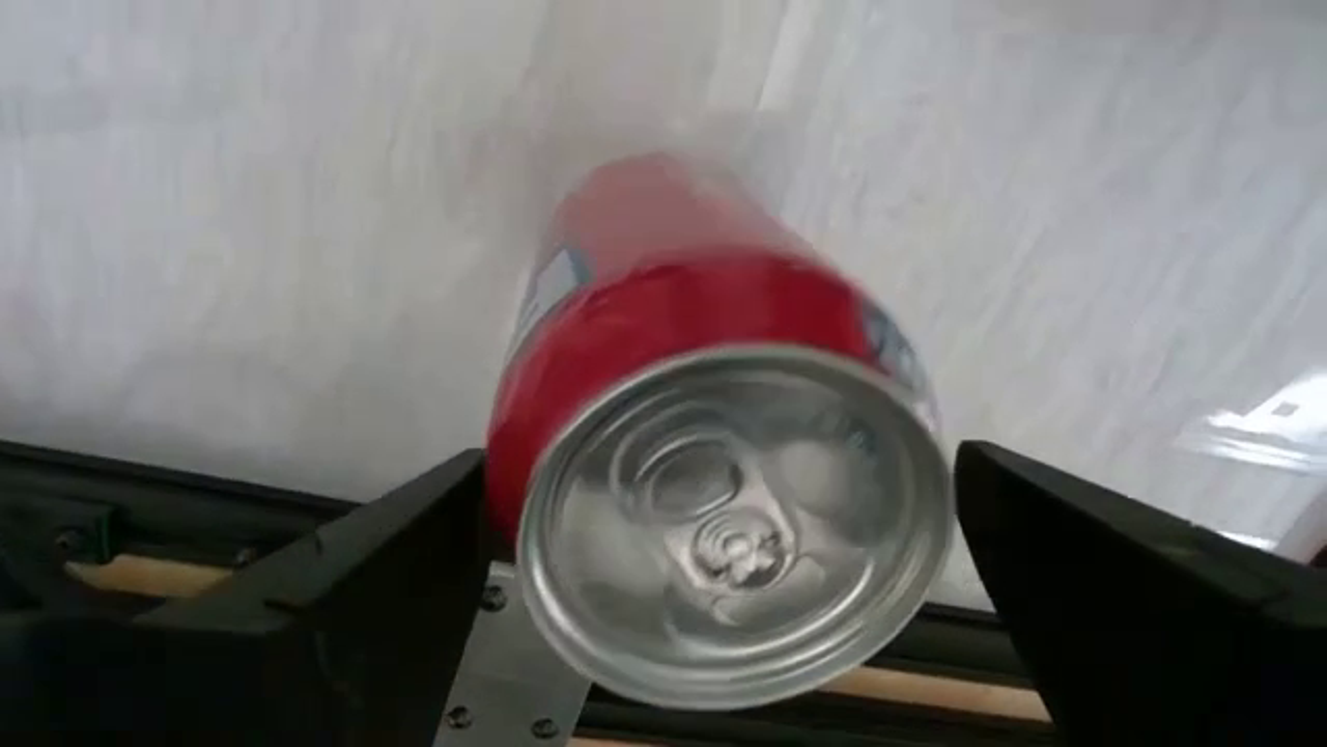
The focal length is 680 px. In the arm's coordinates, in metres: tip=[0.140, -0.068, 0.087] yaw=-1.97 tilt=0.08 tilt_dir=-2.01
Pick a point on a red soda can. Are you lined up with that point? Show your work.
Red soda can: pixel (720, 501)
Where the gripper would land: (727, 489)
Offset right in the picture: about -0.003 m
Offset up in the picture: about 0.005 m
Picture right, in the arm's axes = (cos(yaw), sin(yaw)) = (cos(-1.97), sin(-1.97)) = (-0.389, -0.921)
Picture up, in the arm's axes = (-sin(yaw), cos(yaw)) = (0.921, -0.389)
Move = offset right * picture right + offset up * picture up = -0.003 * (-0.389, -0.921) + 0.005 * (0.921, -0.389) = (0.006, 0.001) m
New position = tip + move = (0.140, -0.068) + (0.006, 0.001) = (0.146, -0.067) m
Distance to move = sqrt(0.006^2 + 0.001^2) = 0.006 m
Lined up (within 0.02 m)? 0.006 < 0.02, so yes
